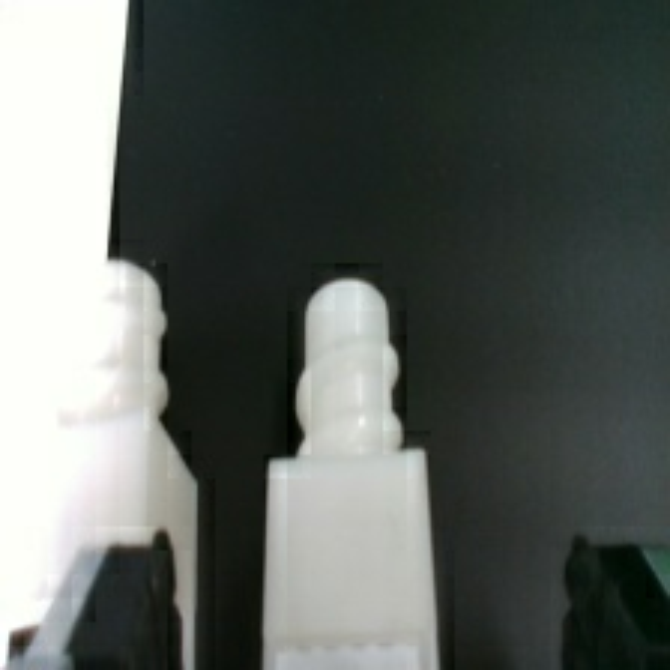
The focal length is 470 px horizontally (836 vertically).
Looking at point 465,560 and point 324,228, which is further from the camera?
point 324,228

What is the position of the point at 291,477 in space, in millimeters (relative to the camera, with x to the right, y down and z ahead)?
(-8, 15, 83)

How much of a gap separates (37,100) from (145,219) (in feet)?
0.173

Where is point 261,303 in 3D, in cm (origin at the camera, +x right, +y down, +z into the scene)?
(-2.2, -0.4, 13.3)

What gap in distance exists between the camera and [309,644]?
76 mm

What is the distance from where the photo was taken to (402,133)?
14.5cm

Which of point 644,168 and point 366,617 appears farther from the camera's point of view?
point 644,168

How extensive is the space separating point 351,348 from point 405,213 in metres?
0.055

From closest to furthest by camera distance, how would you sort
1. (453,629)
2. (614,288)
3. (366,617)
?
(366,617)
(453,629)
(614,288)

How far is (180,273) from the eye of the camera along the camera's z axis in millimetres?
137

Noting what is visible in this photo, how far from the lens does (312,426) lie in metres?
0.090

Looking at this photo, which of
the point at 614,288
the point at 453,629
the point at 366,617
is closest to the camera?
the point at 366,617

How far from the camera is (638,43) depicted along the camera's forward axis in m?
0.148

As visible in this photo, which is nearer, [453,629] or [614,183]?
[453,629]

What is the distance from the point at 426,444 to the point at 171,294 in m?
0.075

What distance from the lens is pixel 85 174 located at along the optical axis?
0.491 ft

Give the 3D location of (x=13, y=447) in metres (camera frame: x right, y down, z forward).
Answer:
(-0.087, 0.018, 0.126)

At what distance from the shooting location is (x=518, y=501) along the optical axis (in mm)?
115

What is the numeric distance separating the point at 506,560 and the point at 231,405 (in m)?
0.072

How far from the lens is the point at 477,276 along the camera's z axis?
0.131m

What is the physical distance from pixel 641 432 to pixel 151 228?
13.7cm

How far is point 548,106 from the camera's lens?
0.474 feet

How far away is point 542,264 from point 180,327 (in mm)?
101
